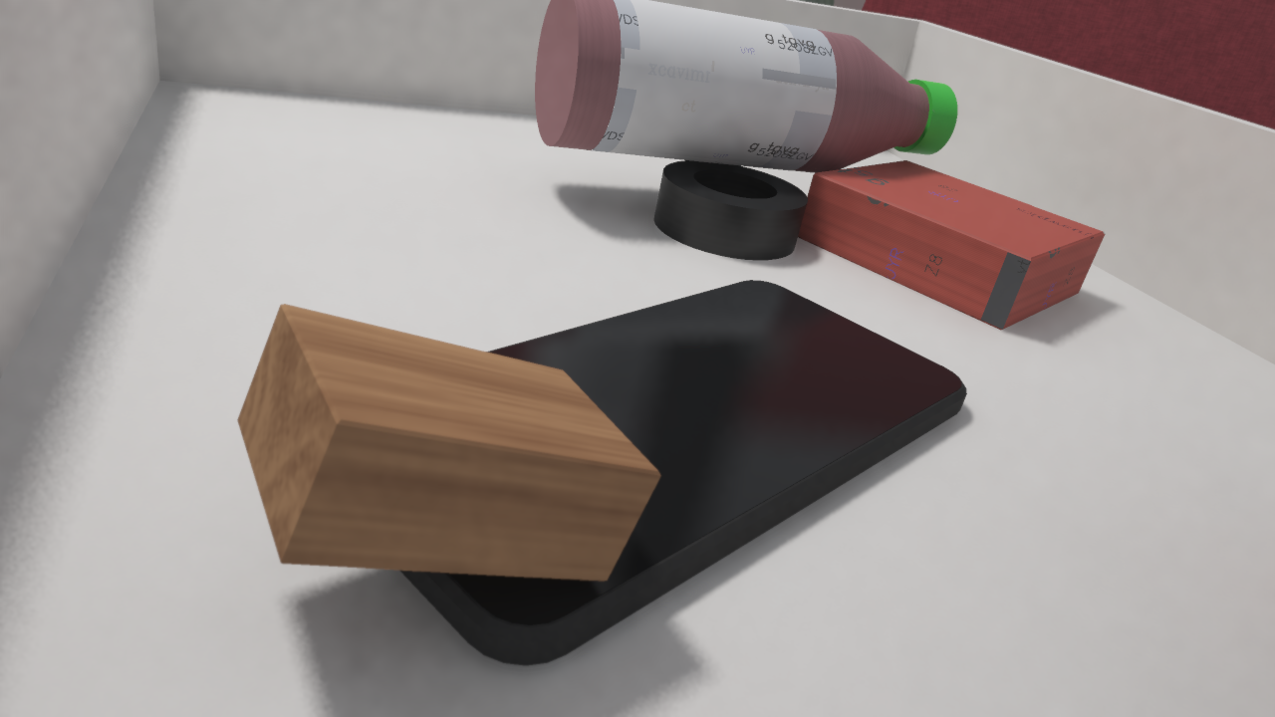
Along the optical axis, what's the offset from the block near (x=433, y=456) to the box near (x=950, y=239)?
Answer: The box near (x=950, y=239) sits 18.6 cm further back.
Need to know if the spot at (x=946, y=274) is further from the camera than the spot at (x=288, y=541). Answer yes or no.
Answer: Yes
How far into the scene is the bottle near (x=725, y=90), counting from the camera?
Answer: 30.8 cm, roughly.
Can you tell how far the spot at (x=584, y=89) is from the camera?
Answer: Somewhere near 29.1 cm.
